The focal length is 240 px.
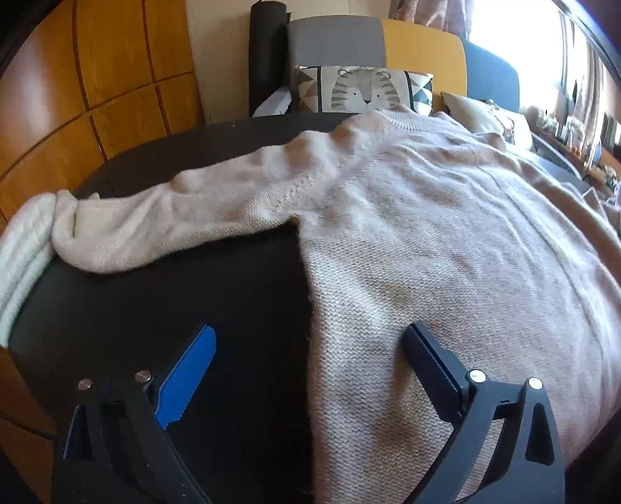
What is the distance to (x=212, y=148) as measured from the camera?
0.330 m

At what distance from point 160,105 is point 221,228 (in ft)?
3.191

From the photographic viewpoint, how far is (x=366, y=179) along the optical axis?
199 millimetres

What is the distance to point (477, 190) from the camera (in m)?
0.184

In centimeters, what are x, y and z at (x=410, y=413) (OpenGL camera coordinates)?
(4.5, -6.6, -7.8)

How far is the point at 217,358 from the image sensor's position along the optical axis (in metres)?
0.119

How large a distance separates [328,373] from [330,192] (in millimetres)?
144

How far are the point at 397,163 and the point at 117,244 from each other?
0.290 metres

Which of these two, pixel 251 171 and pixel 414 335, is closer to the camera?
pixel 414 335

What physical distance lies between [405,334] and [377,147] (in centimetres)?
22.8

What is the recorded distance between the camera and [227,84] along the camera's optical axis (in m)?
0.955

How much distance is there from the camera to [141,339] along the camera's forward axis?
0.413 ft

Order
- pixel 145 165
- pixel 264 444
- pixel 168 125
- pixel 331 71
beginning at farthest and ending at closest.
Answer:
pixel 168 125 > pixel 331 71 > pixel 145 165 > pixel 264 444

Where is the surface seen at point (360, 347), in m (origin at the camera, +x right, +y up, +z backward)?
(0.024, -0.040, -0.098)

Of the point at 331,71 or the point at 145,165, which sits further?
the point at 331,71

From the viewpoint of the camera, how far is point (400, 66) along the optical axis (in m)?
0.660

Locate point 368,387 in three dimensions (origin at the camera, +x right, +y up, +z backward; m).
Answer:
(0.027, -0.055, -0.088)

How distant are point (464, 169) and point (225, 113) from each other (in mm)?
1269

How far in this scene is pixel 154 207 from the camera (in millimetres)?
211

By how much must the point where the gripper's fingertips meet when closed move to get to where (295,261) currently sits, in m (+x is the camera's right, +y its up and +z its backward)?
(-0.006, 0.032, -0.030)

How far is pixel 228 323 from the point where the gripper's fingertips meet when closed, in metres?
0.046

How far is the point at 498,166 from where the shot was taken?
223mm

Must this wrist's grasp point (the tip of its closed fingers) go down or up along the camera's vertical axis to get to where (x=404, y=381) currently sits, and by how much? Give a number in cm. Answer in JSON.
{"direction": "down", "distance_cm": 2.0}

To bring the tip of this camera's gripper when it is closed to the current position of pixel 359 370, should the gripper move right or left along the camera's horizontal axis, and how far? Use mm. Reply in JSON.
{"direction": "right", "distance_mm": 23}

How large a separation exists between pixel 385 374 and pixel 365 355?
0.013m

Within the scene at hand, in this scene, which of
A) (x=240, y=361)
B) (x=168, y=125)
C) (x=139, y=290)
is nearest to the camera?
(x=240, y=361)
